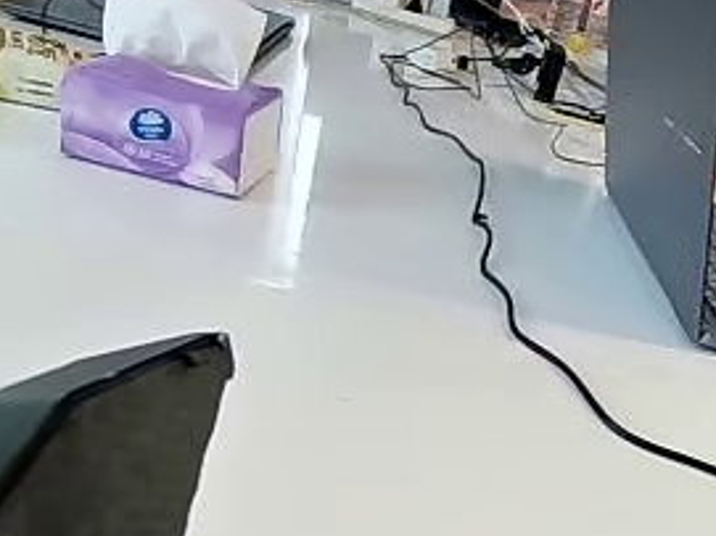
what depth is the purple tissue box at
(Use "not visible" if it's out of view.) 56.2 cm.
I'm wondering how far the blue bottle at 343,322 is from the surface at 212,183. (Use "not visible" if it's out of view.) not visible
